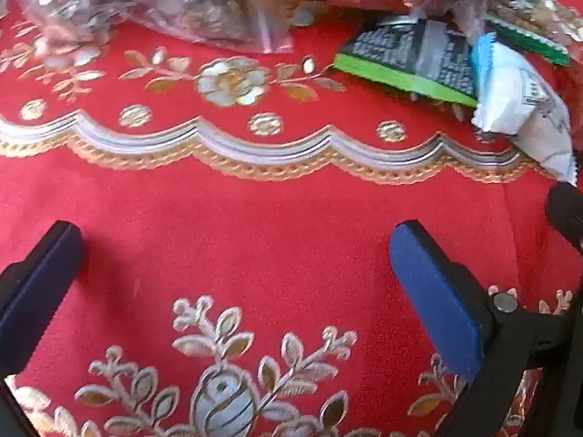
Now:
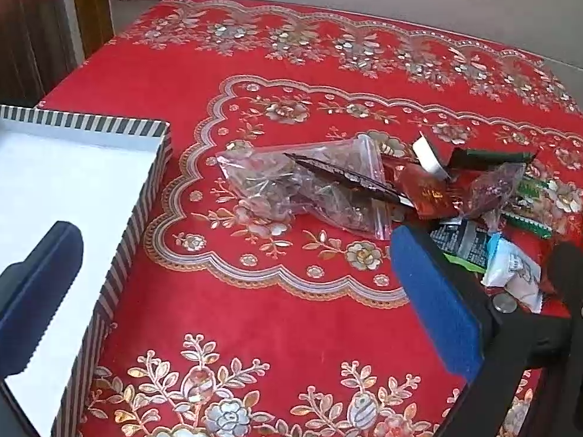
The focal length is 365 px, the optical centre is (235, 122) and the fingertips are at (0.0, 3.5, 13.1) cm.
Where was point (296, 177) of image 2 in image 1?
out of view
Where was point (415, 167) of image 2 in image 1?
out of view
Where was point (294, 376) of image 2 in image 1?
[82, 325]
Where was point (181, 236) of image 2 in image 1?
out of view
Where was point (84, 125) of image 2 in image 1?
out of view
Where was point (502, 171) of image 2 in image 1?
out of view
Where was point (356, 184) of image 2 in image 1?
out of view
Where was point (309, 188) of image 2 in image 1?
out of view
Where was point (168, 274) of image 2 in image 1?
out of view
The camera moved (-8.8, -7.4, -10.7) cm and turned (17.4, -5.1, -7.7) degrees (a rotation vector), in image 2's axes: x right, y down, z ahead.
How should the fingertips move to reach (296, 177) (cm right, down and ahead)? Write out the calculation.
Match in image 1: out of view, so can't triangulate
Estimated depth ≈ 27.5 cm
Right of the camera = (x - centre x) × depth / focal length = (296 - 235) × 27.5 / 365 = 4.6 cm
Down from the camera = (y - centre y) × depth / focal length = (177 - 122) × 27.5 / 365 = 4.1 cm
Offset = (right, down, depth) - fingertips = (4.6, 4.1, 27.5) - (0.0, 3.5, 13.1) = (4.6, 0.6, 14.4) cm
Between the fingers? no
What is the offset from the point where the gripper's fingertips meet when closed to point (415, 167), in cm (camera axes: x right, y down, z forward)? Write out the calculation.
Match in image 1: out of view, so can't triangulate
Estimated depth ≈ 30.6 cm
Right of the camera ≈ 16.7 cm
Down from the camera ≈ 4.2 cm
Offset = (right, down, depth) - fingertips = (16.7, 4.2, 30.6) - (0.0, 3.5, 13.1) = (16.7, 0.7, 17.5) cm
Between the fingers? no
